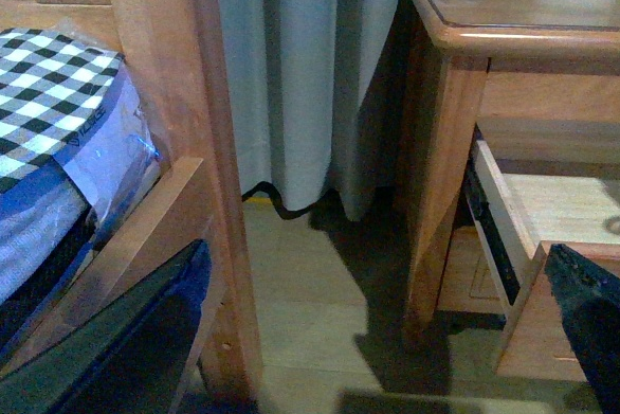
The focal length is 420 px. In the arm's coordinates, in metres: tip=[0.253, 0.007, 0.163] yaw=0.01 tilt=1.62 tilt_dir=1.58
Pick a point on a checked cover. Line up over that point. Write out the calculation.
Checked cover: pixel (55, 78)
Where the gripper would land: below the image
Error right in the image ≈ -0.190 m
Error up in the image ≈ 0.186 m
Image right, in the arm's axes = (cos(yaw), sin(yaw)) = (cos(0.01), sin(0.01)) = (1.000, 0.010)
Image up, in the arm's axes = (-sin(yaw), cos(yaw)) = (-0.010, 1.000)
Move = error right × image right + error up × image up = -0.190 × (1.000, 0.010) + 0.186 × (-0.010, 1.000) = (-0.192, 0.184) m
Target = tip + move = (0.253, 0.007) + (-0.192, 0.184) = (0.061, 0.191) m
Distance to move = √((-0.192)² + 0.184²) = 0.266 m
Lined up already (within 0.02 m)? 0.266 ≥ 0.02, so no
